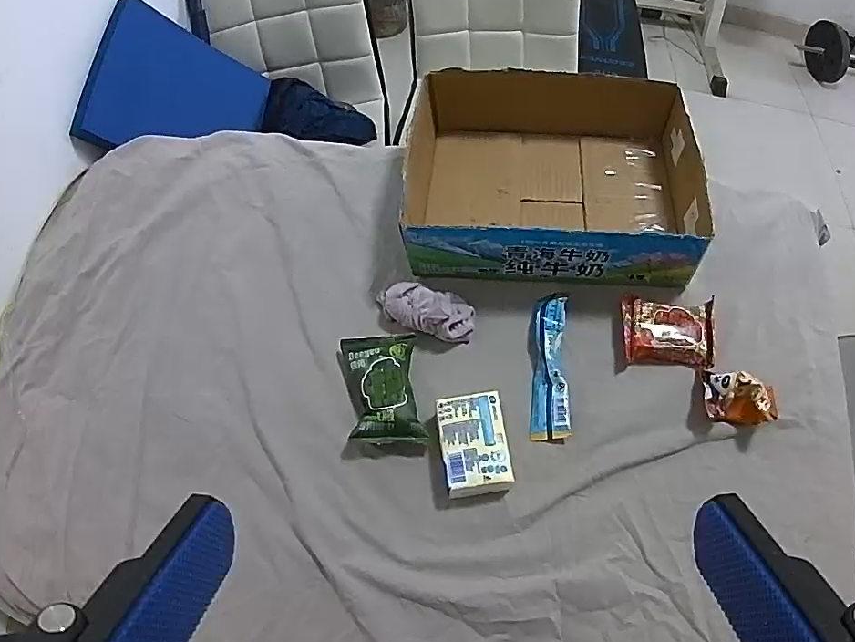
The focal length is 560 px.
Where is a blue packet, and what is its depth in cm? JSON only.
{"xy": [551, 390], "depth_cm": 56.6}
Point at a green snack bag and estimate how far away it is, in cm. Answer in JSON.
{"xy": [375, 366], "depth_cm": 56.7}
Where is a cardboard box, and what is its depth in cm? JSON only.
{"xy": [541, 176], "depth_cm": 70.1}
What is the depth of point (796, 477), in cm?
51.4
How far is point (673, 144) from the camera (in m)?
0.665
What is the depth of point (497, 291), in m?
0.629
